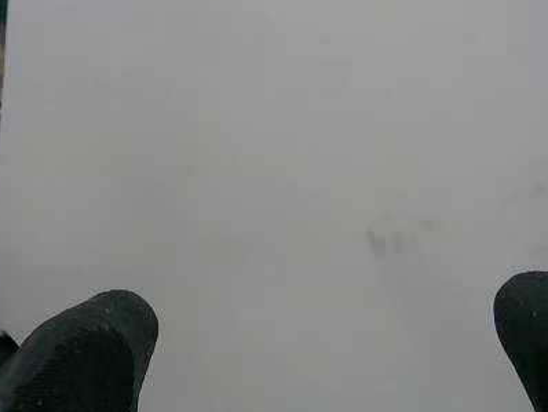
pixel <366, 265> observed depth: 11.3 inches
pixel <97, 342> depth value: 3.1 inches
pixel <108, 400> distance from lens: 3.0 inches
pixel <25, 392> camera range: 2.6 inches
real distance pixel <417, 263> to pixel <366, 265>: 1.2 inches
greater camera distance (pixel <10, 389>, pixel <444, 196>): pixel <444, 196>
